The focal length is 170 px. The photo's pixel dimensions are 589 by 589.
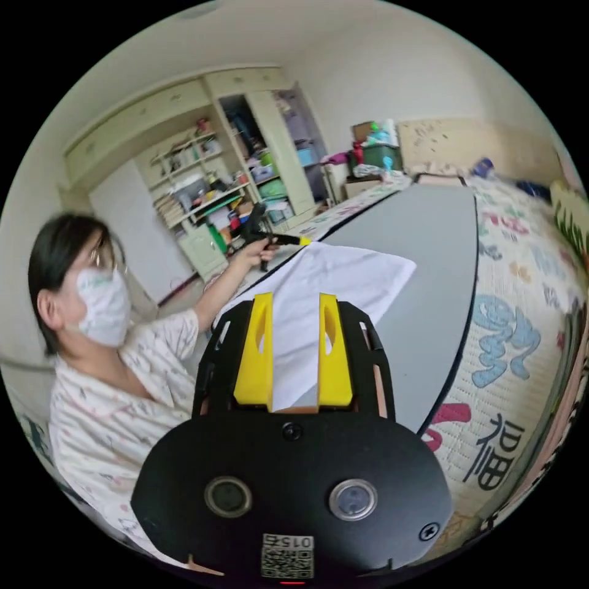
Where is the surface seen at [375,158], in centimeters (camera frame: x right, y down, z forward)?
(108.8, -192.5, 176.3)

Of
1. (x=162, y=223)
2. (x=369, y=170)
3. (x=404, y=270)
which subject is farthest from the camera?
(x=162, y=223)

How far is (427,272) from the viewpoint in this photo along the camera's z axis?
1.229 ft

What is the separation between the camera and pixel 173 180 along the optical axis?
2197 millimetres

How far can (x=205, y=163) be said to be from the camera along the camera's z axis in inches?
93.73

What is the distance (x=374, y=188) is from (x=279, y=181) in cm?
191.6

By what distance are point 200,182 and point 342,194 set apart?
2.49 metres

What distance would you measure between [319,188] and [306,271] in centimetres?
358.1

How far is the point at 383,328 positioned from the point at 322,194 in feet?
12.51

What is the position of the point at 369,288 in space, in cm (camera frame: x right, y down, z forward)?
(18.5, -2.7, 41.1)

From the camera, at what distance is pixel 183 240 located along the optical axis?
7.417 feet

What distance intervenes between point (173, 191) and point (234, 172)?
116.6cm

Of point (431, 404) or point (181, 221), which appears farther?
point (181, 221)

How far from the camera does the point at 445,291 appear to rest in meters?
0.31

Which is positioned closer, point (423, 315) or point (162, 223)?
point (423, 315)

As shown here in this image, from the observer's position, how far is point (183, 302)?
2.79 m

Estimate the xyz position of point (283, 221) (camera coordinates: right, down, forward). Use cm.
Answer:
(-22.7, -146.8, 307.1)

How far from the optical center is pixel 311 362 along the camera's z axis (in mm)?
322

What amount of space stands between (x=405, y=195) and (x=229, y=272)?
1.27 meters

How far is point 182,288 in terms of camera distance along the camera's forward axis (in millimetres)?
3209

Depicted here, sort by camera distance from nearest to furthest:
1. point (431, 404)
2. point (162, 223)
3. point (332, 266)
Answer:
point (431, 404)
point (332, 266)
point (162, 223)

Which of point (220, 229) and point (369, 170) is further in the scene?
point (220, 229)

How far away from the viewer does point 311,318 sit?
1.352ft
